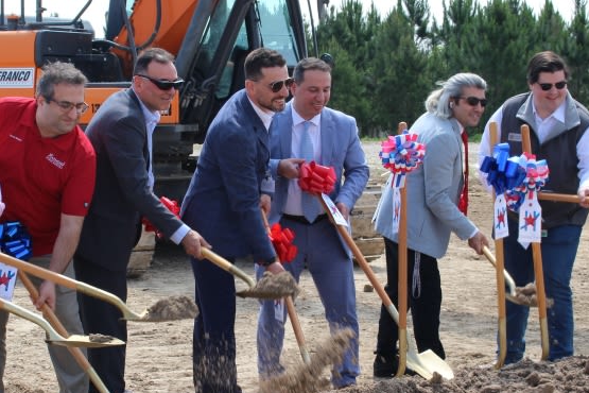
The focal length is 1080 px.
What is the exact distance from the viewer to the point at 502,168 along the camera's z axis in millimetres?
5311

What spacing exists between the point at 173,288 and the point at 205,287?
385 cm

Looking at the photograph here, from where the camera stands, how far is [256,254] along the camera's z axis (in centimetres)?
520

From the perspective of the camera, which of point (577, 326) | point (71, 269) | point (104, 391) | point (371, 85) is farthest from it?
point (371, 85)

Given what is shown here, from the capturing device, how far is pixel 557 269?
5.97 metres

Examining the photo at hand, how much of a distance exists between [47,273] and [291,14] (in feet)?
20.2

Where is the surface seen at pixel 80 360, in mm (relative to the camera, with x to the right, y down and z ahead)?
(-956, 731, 4772)

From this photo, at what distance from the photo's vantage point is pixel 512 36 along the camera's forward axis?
106 ft

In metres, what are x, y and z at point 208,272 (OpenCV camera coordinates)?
(-0.43, 0.38, 5.42)

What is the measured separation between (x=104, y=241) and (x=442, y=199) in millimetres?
1834

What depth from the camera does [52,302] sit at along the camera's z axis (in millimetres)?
4866

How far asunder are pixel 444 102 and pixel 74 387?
8.10ft

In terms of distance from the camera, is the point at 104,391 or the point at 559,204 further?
the point at 559,204

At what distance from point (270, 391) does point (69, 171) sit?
1364mm

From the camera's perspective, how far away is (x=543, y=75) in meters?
5.82

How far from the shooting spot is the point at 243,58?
9930 millimetres

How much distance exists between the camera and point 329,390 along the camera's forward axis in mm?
4883

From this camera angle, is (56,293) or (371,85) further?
(371,85)

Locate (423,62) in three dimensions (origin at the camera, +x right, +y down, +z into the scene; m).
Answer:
(3.92, -4.07, 33.09)

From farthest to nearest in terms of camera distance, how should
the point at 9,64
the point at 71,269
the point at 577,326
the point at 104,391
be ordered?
the point at 9,64
the point at 577,326
the point at 71,269
the point at 104,391

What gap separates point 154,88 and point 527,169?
1.83 metres

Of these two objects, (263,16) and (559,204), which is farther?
(263,16)

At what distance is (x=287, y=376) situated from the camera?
4.56 m
